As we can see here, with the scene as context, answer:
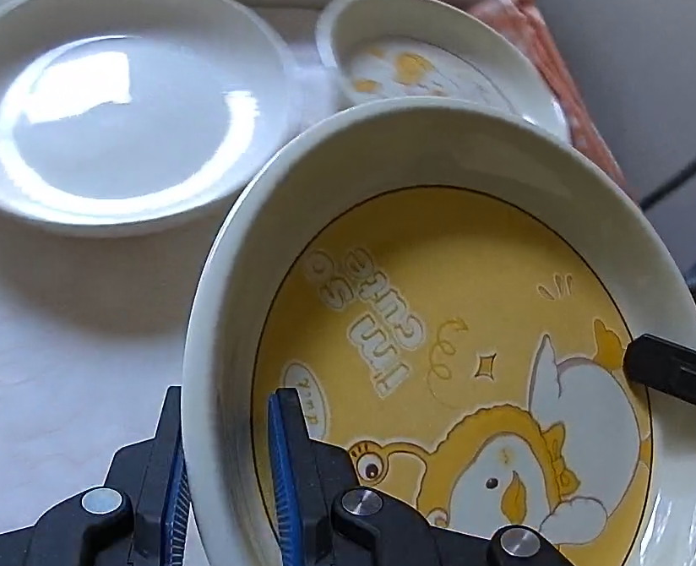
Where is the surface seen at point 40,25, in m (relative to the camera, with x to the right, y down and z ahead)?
(-0.164, -0.146, 0.228)

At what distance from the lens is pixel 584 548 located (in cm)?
14.9

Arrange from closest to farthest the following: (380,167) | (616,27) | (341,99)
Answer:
(380,167)
(341,99)
(616,27)

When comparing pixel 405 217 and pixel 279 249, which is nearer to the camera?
pixel 279 249

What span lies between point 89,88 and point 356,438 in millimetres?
222

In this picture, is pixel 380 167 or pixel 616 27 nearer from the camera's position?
pixel 380 167

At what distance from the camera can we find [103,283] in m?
0.195

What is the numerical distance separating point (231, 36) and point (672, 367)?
0.276 metres

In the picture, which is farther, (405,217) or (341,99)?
(341,99)

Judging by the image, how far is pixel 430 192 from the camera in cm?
17.3

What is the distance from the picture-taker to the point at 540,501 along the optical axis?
148mm

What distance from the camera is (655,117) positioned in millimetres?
724

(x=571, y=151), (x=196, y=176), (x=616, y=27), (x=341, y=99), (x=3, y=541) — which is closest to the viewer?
(x=3, y=541)

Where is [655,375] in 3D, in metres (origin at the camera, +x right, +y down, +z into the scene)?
(0.119, 0.035, 0.172)

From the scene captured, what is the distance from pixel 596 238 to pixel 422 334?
9.3 centimetres

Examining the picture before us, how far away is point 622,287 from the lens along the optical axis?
0.627 feet

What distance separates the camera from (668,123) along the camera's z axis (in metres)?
0.703

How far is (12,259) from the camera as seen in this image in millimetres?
183

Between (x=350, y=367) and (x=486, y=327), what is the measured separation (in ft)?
0.168

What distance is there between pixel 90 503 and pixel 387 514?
48 millimetres

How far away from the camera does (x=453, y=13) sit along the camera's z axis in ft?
1.108

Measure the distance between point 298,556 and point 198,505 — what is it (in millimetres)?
24

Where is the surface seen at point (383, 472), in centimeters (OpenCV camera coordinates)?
(1.1, 5.0, 13.2)
